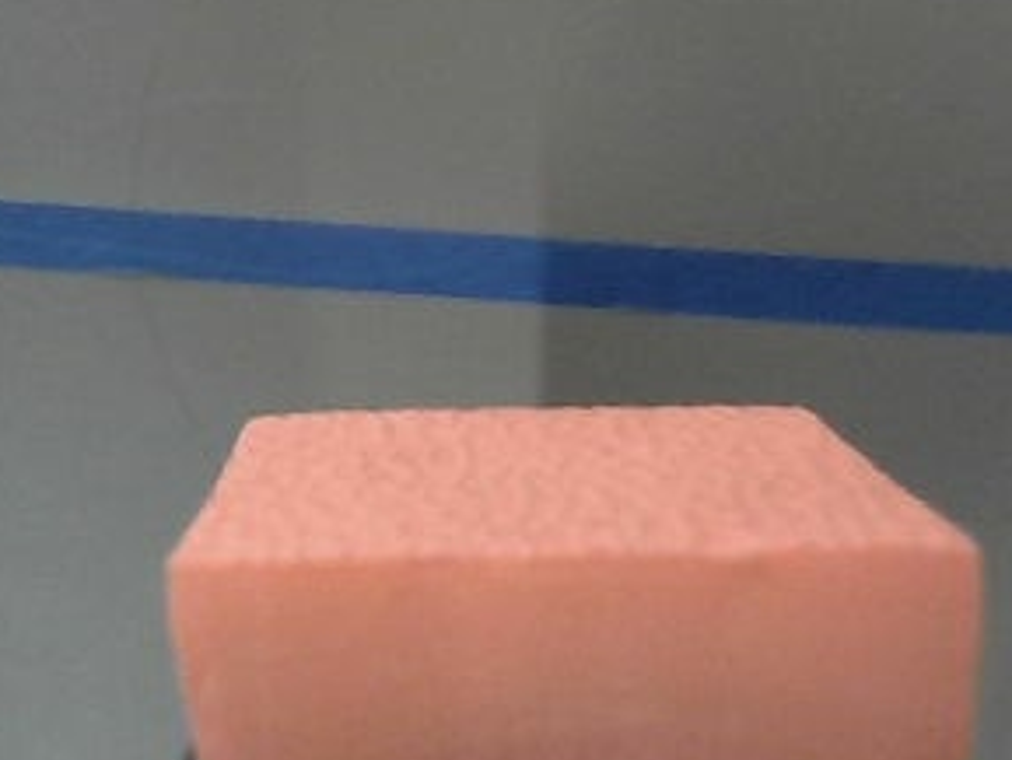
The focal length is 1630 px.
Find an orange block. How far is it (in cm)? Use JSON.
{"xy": [583, 705], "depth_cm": 10.5}
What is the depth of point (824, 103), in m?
0.242
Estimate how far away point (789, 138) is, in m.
0.241
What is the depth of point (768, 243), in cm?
24.1
